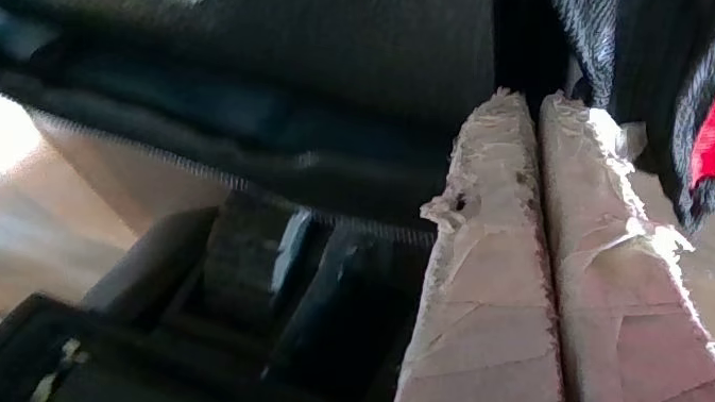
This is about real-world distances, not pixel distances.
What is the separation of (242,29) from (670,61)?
10.9cm

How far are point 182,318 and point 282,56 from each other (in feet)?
1.001

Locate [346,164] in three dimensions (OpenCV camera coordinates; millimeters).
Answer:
(-2, -10, 183)

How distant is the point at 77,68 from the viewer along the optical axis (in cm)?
22.0

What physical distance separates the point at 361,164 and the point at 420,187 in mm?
17

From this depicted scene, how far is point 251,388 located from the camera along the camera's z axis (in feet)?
1.258

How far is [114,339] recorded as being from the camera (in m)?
0.425

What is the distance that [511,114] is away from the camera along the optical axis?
0.118 metres

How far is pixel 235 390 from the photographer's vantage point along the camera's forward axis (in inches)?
15.05

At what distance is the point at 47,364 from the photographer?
0.426m

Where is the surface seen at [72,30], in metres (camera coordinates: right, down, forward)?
(-0.084, -0.052, 0.220)

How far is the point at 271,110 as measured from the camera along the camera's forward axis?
19.4cm

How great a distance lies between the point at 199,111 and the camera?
0.202m

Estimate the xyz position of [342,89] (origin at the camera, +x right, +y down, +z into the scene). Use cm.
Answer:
(-0.3, -2.9, 18.1)

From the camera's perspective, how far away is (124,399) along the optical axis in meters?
0.389

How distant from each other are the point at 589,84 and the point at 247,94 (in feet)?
0.358
